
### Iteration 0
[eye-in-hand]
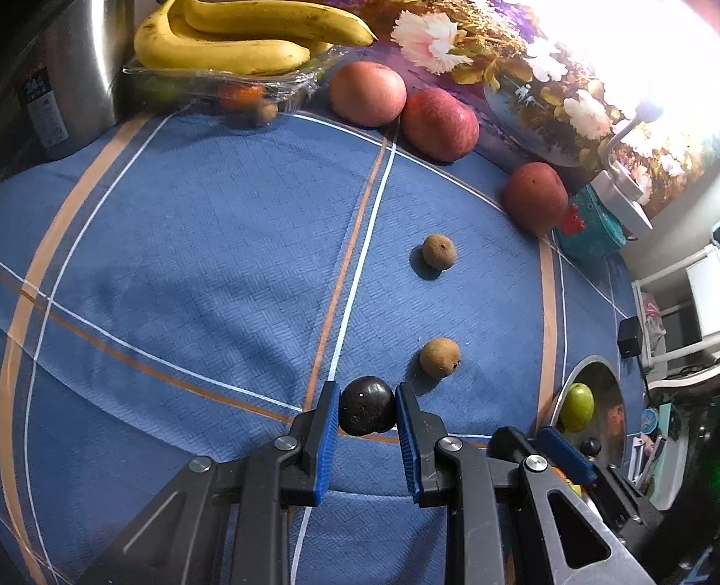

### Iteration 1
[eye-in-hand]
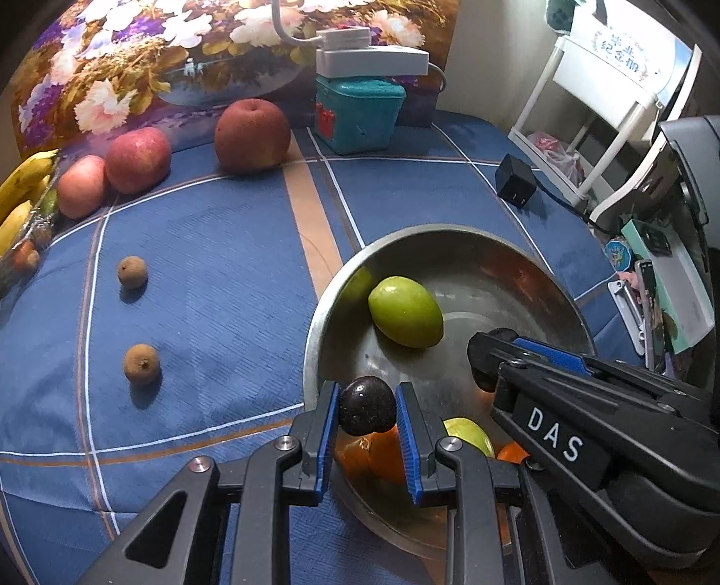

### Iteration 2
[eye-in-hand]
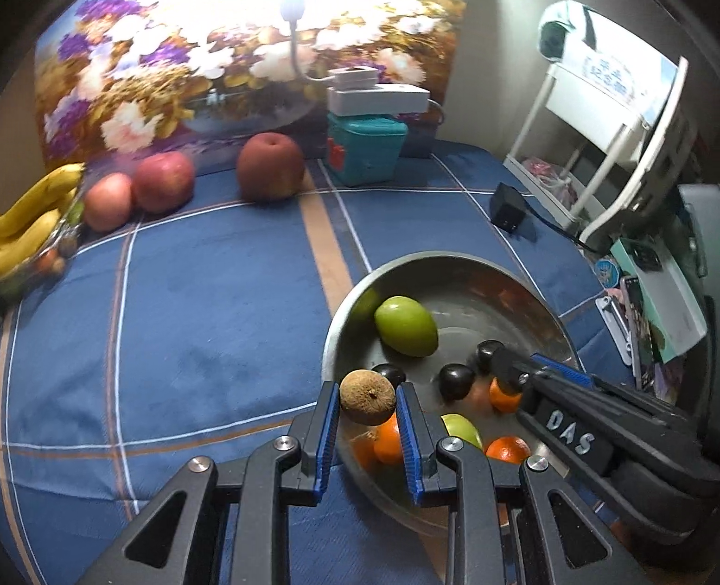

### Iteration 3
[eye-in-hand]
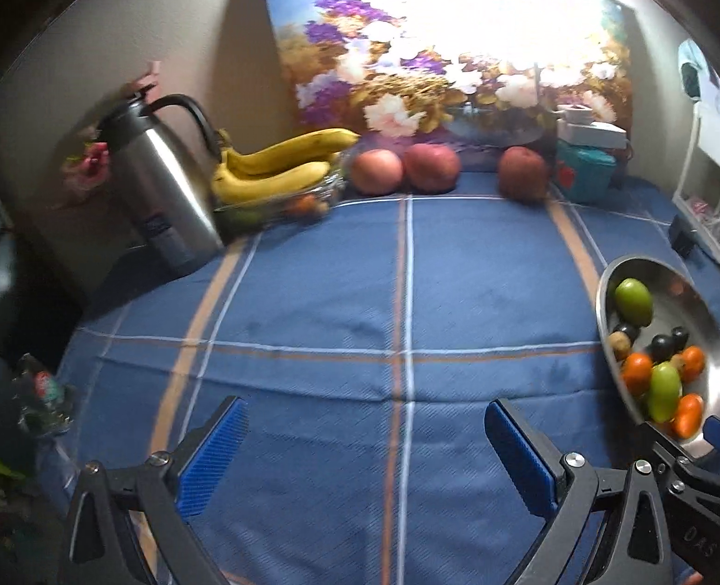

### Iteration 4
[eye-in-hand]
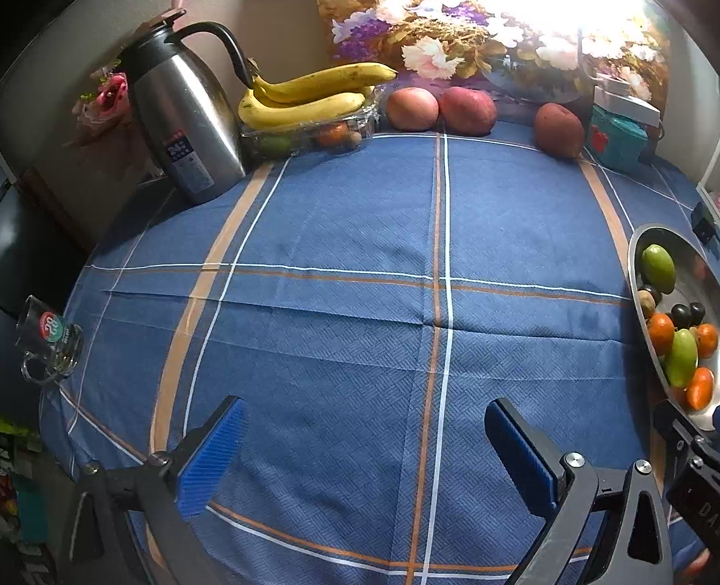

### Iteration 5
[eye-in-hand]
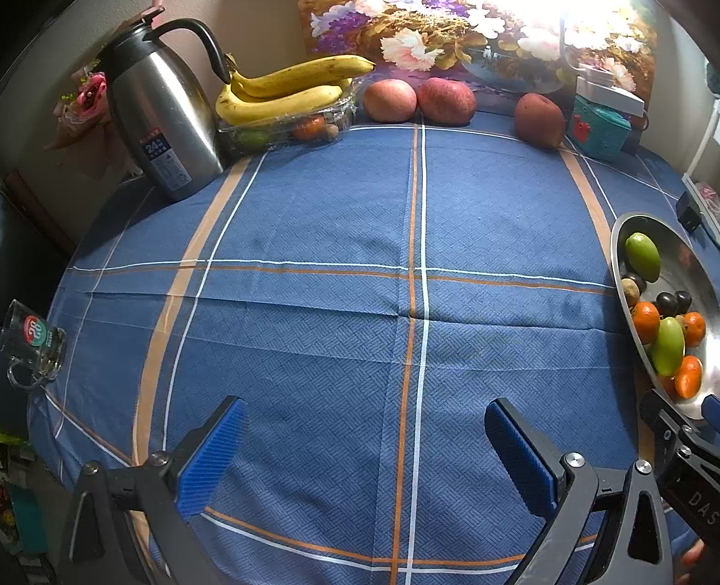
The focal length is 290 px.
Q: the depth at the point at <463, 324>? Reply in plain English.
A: Somewhere near 19.4 centimeters.
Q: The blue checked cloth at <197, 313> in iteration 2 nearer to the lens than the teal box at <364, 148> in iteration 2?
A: Yep.
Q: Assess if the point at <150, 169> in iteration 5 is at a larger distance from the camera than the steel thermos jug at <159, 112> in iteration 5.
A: Yep.
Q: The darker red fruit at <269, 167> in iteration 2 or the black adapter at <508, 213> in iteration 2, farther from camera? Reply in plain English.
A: The black adapter, by depth.
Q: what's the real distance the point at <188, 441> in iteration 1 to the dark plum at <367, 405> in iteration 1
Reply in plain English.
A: My estimate is 11.9 centimeters.
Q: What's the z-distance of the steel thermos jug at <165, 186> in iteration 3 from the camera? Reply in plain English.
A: Its depth is about 28.6 centimeters.
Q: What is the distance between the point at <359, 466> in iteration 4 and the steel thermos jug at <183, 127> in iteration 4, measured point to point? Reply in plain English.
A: My estimate is 39.7 centimeters.
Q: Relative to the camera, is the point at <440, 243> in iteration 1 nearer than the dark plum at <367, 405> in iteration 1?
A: Nope.
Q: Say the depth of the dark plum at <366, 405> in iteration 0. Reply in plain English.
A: 10.7 centimeters, roughly.
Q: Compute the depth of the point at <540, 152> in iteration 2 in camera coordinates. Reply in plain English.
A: 58.8 centimeters, roughly.
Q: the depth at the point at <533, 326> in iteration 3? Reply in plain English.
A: I'd estimate 21.8 centimeters.
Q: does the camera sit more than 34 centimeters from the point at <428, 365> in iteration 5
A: Nope.
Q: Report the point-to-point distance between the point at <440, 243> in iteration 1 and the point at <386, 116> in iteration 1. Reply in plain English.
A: Just about 16.7 centimeters.
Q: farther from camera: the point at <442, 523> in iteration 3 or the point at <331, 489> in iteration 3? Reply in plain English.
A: That would be the point at <331, 489> in iteration 3.
